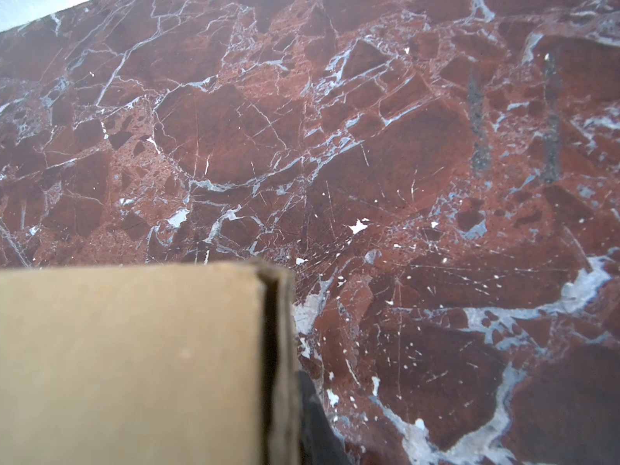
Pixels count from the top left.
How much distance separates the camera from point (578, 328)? around 17.3 cm
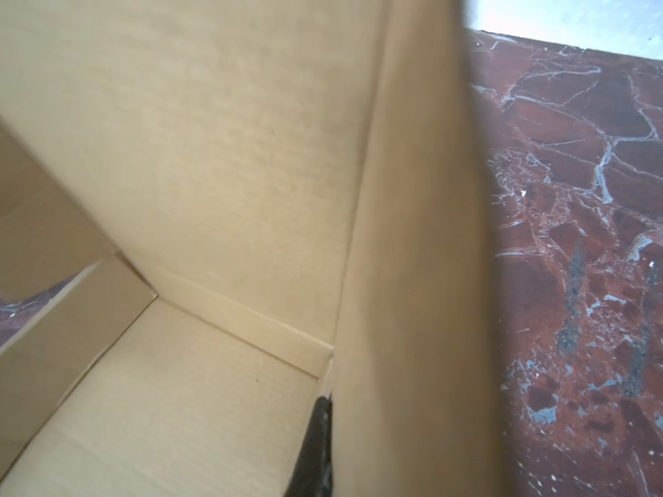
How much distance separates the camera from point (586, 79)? around 32.1 cm
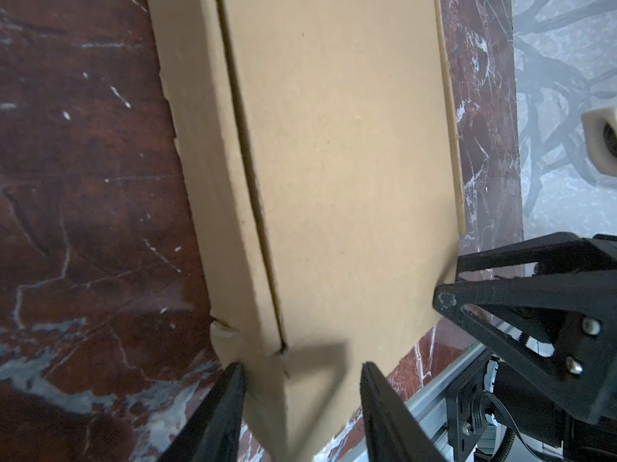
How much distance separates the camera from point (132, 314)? around 9.6 cm
